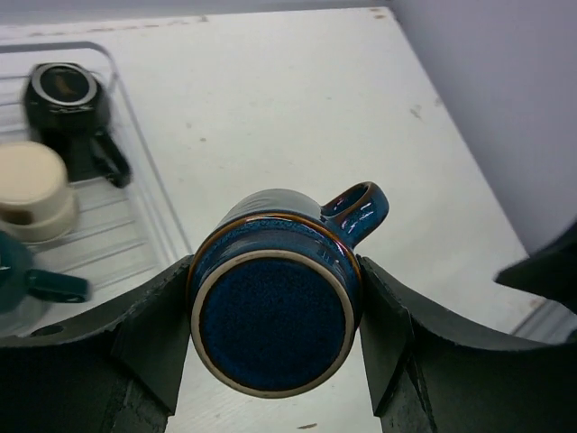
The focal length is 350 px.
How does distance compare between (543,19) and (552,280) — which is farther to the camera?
(543,19)

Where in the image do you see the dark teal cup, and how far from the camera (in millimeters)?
(18,275), 258 millimeters

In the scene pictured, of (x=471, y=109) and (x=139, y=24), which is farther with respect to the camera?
(x=471, y=109)

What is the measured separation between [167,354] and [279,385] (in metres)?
0.036

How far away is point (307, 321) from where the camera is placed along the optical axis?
4.16 inches

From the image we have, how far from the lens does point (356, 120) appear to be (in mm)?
628

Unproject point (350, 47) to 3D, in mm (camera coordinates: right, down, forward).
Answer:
(110, -337, 684)

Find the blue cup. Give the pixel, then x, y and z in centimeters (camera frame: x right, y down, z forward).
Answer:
(275, 302), at (-0.6, 2.5, 10.4)

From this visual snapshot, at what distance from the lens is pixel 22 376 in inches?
2.07

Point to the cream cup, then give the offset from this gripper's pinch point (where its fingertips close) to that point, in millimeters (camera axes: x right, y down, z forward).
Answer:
(34,189), offset (-215, -50, 150)

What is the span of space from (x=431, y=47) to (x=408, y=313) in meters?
0.858

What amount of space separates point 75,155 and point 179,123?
6.30 inches

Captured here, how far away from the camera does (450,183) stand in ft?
2.231

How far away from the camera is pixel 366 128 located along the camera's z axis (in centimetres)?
63.3

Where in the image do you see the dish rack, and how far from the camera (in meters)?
[135, 225], 0.421 meters

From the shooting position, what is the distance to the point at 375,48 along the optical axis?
0.715m

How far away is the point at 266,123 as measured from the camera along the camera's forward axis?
54.5 centimetres

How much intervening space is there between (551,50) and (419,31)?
27.9 cm

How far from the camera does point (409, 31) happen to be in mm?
812

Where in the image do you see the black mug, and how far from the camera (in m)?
[68, 99], 0.314 m

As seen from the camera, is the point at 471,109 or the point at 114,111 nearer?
the point at 114,111

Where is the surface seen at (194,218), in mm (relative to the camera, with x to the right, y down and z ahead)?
(-129, -1, 453)
